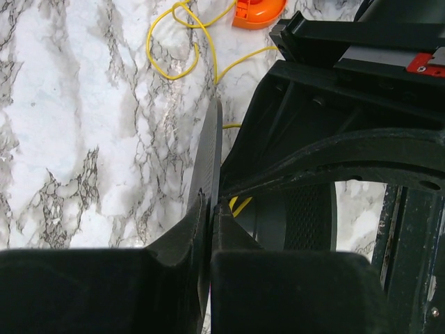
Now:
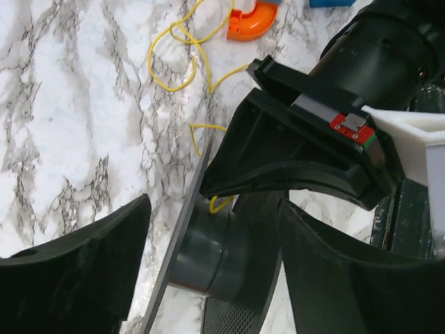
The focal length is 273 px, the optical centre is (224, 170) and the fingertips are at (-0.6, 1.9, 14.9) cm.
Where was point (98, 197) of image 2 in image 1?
[85, 193]
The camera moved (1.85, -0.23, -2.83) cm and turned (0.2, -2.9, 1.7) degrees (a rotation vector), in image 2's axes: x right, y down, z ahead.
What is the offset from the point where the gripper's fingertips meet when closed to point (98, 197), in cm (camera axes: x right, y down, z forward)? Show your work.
Match in image 1: (85, 193)
Lens distortion: small
Corrected for the turn = (85, 193) rotated by (-0.2, 2.9, -1.7) degrees = (103, 197)
Disparity in x = 103 - 98 = 5 px, too small to triangulate
Depth by eye ≈ 34.0 cm
Right of the camera = (x - centre x) · depth / focal length = (98 - 224) · 34.0 / 273 = -15.7 cm
Down from the camera = (y - centre y) · depth / focal length = (197 - 170) · 34.0 / 273 = 3.4 cm
From the fingertips = (right, down, depth) - fingertips = (-15.7, 3.4, 34.0) - (-0.6, 1.9, 14.9) = (-15.1, 1.5, 19.1) cm
If I closed now, would that point be between the fingertips? no
